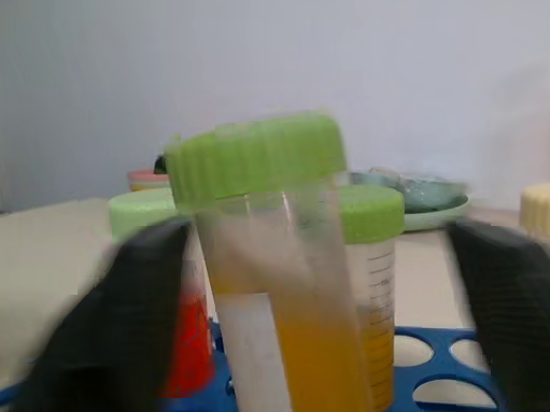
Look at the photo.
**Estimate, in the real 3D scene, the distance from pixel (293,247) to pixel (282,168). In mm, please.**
The 3D distance between pixel (293,247) and pixel (282,168) comes to 16 mm.

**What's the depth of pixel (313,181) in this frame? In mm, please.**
The camera sees pixel (313,181) at a depth of 82 mm.

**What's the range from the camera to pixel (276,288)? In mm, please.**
The distance from the camera to pixel (276,288) comes out to 86 mm.

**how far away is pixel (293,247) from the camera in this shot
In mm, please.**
The range from the camera to pixel (293,247) is 84 mm.

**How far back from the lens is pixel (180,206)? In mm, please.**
The estimated depth of pixel (180,206) from the camera is 95 mm.

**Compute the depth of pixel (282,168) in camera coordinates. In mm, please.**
The distance from the camera to pixel (282,168) is 81 mm.

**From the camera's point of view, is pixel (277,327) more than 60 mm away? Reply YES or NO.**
YES.

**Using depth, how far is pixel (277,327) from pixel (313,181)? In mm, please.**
The distance of pixel (277,327) from pixel (313,181) is about 31 mm.

